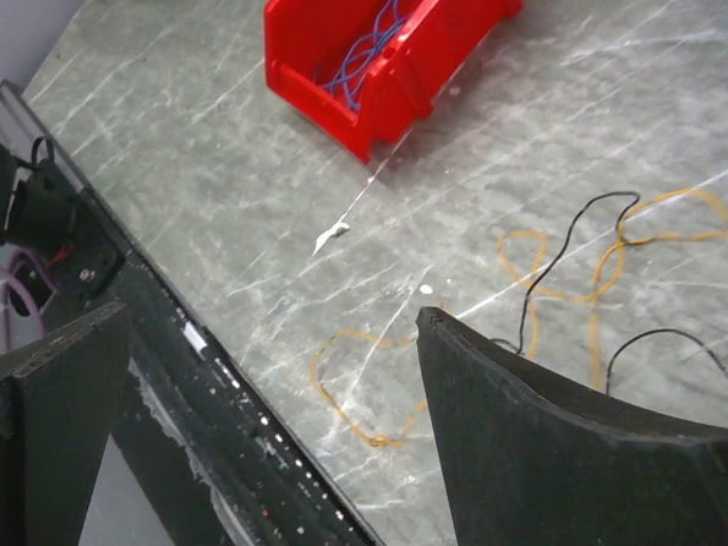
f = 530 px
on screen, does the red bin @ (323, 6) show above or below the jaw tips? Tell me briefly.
The red bin @ (323, 6) appears above the jaw tips in the picture.
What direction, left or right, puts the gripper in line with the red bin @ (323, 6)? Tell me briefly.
With respect to the fingers, the red bin @ (323, 6) is located on the right.
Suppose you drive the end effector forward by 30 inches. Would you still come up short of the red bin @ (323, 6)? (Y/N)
N
